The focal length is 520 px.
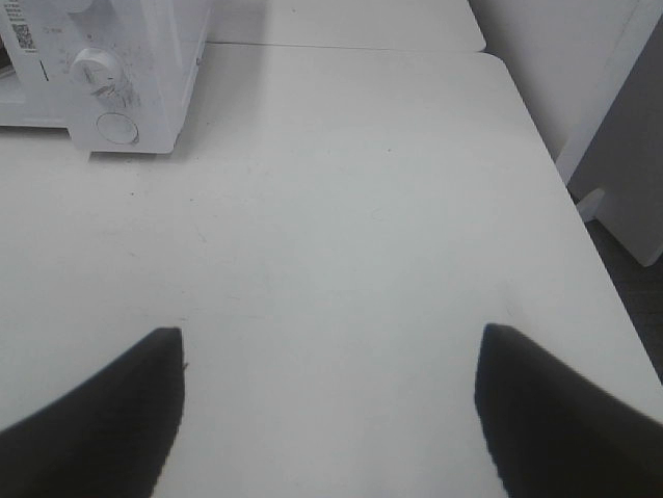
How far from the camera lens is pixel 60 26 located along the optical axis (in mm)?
408

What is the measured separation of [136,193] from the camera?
498mm

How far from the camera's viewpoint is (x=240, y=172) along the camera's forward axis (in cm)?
52.6

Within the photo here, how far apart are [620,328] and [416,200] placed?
0.678ft

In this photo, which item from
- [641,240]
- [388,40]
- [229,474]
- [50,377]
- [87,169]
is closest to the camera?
[229,474]

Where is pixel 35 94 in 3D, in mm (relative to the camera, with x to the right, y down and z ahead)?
(-260, -137, 457)

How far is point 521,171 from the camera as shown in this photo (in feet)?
1.81

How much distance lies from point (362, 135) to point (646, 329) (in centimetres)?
96.4

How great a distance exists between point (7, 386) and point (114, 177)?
21.8cm

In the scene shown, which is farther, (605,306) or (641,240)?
(641,240)

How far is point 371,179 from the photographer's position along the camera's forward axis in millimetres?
530

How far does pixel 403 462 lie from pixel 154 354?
289mm

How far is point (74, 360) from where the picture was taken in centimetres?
38.6

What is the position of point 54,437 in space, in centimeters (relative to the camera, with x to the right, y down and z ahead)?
(-3.9, 2.6, 7.4)

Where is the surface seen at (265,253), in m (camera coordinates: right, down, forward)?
(-0.058, 0.004, 0.459)

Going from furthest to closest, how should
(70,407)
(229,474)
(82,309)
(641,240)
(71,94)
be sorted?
(641,240) > (71,94) > (82,309) > (229,474) > (70,407)

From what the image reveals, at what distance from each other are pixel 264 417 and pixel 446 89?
0.46 meters

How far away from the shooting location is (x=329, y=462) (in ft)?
1.14

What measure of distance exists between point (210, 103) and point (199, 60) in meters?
0.06

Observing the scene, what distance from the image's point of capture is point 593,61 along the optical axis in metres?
0.53

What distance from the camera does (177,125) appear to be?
517mm

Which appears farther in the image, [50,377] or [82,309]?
[82,309]
